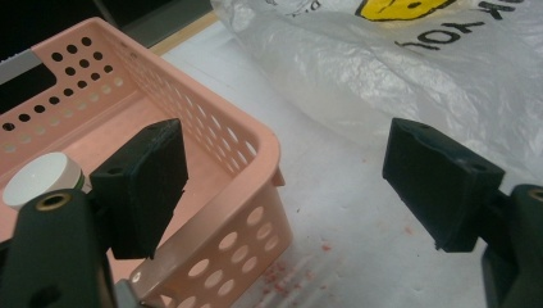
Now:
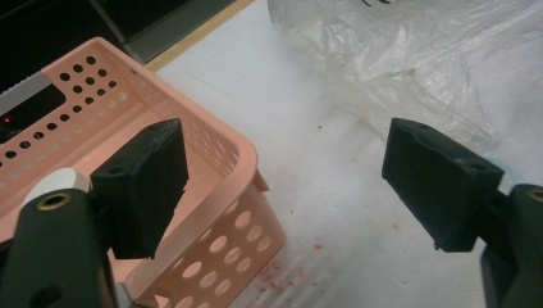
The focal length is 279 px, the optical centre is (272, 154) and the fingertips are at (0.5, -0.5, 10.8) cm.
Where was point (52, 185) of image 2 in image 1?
[39, 171]
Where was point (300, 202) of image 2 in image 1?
[307, 201]
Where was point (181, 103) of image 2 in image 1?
[189, 87]
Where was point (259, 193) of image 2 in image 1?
[274, 188]
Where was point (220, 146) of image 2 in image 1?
[231, 135]
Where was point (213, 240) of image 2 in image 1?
[223, 236]
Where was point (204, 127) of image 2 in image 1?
[213, 113]
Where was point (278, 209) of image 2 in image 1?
[284, 207]
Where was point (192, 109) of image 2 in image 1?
[203, 94]
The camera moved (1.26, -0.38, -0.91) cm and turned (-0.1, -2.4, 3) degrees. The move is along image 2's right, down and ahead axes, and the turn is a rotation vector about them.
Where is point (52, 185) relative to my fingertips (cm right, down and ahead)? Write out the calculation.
Same point in image 1: (39, 171)
Lens distortion: small
With the camera's turn undone = (39, 171) rotated by (0.1, 2.4, -3) degrees = (59, 181)
Disparity in x = 59 - 52 = 7 px, too small to triangulate
Depth by eye ~ 19.2 cm
Right of the camera ~ -15.3 cm
Down from the camera ~ 2.2 cm
From the fingertips = (right, down, depth) - fingertips = (-15.3, 2.2, 19.2) - (0.5, -0.5, 10.8) = (-15.8, 2.7, 8.4) cm
Would the fingertips close on that exact spot? no
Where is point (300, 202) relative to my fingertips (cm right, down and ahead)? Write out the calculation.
Same point in image 1: (307, 201)
Lens distortion: small
With the camera's turn undone = (307, 201) rotated by (0.1, 2.4, -3) degrees = (321, 199)
Disparity in x = 321 - 300 = 21 px
Pixels from centre = 321 - 272 = 49 px
Depth = (focal length * move right - pixels from centre * move ahead) / disparity = (279 * 1.26 - 49 * (-0.91)) / 21 = (351.54 - (-44.59)) / 21 = 396.13 / 21 = 18.9 cm
Right of the camera = (x - centre x) * depth / focal length = (300 - 272) * 18.9 / 279 = 1.9 cm
Down from the camera = (y - centre y) * depth / focal length = (202 - 154) * 18.9 / 279 = 3.3 cm
From the fingertips = (right, down, depth) - fingertips = (1.9, 3.3, 18.9) - (0.5, -0.5, 10.8) = (1.4, 3.8, 8.1) cm
Would the fingertips close on that exact spot? no
